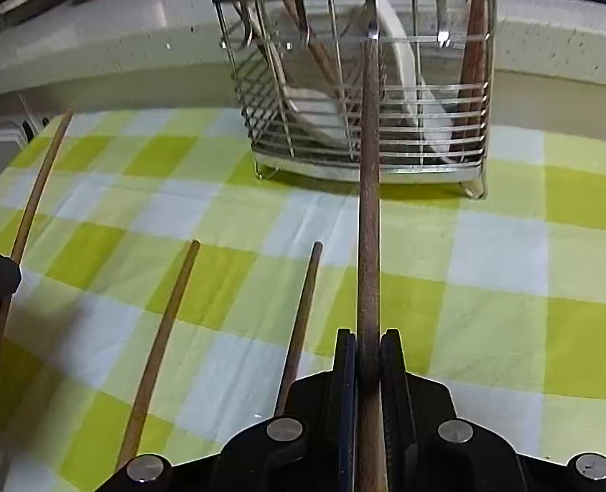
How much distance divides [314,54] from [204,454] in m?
0.21

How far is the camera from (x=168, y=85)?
0.41 metres

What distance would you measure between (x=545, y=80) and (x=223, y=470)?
0.31 m

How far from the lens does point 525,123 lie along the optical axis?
0.980 ft

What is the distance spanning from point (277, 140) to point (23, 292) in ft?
0.75

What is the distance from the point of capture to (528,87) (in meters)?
0.27

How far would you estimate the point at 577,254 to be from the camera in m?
0.22

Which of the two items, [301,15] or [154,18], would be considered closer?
[301,15]

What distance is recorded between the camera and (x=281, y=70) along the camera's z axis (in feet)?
0.80

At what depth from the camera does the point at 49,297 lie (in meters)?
0.28

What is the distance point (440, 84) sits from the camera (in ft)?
0.75

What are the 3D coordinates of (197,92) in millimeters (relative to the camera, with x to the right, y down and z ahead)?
(-106, -147, 406)

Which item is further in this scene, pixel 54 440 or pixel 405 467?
pixel 54 440

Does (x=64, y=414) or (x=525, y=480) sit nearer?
(x=525, y=480)

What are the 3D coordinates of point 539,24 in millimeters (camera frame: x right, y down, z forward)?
(144, -141, 224)

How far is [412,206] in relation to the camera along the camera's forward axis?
0.27 metres

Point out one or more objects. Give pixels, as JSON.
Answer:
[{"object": "silver wire rack", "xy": [397, 135]}]

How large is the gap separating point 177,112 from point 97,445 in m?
0.33
